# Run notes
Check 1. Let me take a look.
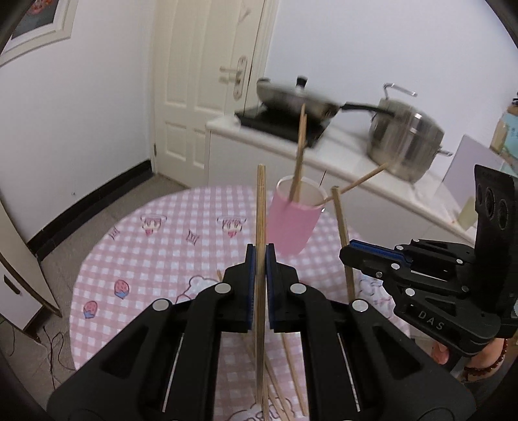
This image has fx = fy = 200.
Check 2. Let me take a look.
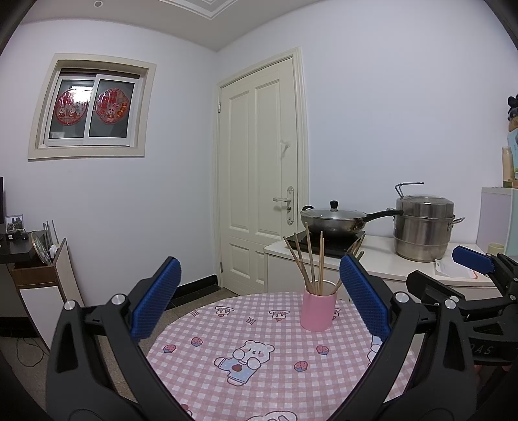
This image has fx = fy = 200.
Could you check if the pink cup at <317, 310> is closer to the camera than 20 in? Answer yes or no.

Yes

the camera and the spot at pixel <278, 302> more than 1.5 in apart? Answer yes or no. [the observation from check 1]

Yes

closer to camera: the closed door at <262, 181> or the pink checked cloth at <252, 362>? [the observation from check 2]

The pink checked cloth

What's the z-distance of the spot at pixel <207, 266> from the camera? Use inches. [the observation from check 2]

74.1 in

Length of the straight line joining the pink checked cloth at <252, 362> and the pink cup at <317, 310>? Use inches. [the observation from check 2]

7.2 in

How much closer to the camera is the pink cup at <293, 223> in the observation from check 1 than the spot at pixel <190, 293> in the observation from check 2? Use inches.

55.5 in

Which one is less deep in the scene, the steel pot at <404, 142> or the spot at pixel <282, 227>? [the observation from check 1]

The spot at pixel <282, 227>

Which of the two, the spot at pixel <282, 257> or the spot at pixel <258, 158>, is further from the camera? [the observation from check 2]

The spot at pixel <258, 158>

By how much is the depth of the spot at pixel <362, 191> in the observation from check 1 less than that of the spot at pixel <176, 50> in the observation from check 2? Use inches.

36.4 in

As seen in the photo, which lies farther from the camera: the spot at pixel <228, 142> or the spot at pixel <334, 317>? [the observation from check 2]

The spot at pixel <228, 142>

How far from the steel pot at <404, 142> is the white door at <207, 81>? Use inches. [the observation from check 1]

42.5 in

